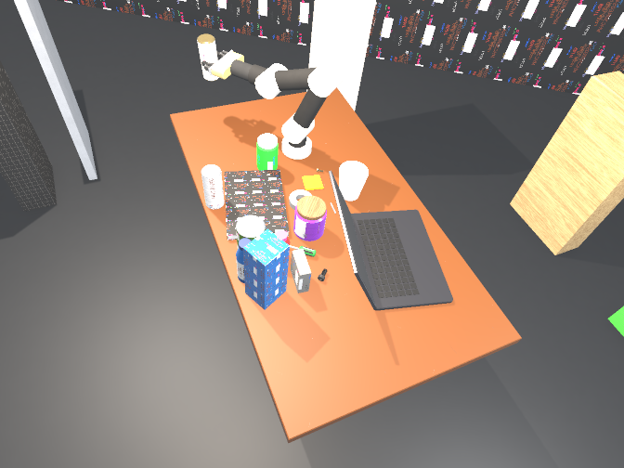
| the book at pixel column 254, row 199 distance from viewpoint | 4.3 ft |
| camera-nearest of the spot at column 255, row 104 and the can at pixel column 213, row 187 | the can at pixel column 213, row 187 |
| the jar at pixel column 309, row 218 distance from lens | 3.9 ft |
